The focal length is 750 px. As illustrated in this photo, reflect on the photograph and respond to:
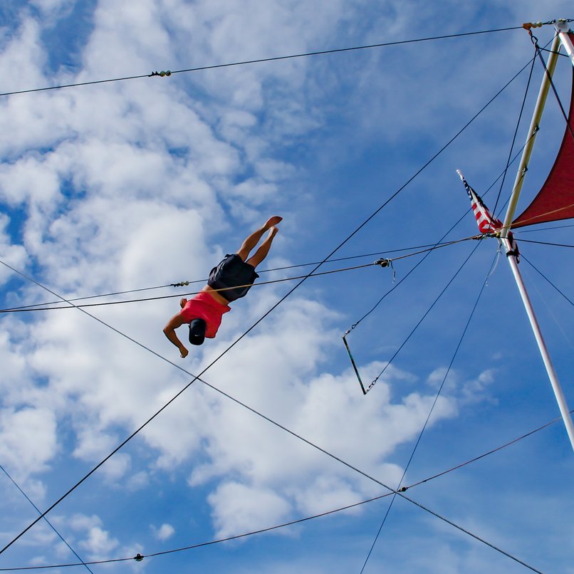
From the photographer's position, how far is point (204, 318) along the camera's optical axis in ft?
30.9

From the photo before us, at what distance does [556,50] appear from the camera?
996cm

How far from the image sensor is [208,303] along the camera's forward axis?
9.50 m

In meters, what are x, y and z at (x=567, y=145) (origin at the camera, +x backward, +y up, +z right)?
(-11.51, 2.18, 4.32)

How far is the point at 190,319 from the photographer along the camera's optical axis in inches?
372

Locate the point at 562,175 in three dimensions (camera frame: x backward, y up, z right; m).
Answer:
(-11.90, 1.78, 4.39)

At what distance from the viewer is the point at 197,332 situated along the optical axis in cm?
931

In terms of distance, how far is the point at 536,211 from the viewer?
12136 mm

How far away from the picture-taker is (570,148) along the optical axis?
11.5 metres

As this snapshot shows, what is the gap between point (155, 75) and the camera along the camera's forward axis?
32.2 ft

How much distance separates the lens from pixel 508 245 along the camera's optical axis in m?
11.9
